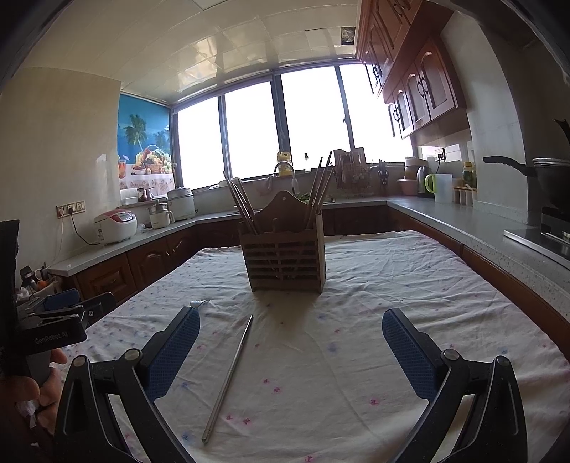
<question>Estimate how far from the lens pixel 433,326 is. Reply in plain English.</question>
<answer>That's 0.230m.</answer>
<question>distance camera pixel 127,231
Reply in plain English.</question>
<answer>That's 1.150m.</answer>
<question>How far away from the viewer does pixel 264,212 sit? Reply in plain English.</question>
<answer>Roughly 0.441m.</answer>
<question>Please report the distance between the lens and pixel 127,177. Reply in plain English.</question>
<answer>It's 1.557m away.</answer>
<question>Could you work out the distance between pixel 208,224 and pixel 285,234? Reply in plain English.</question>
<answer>The distance is about 1.386m.</answer>
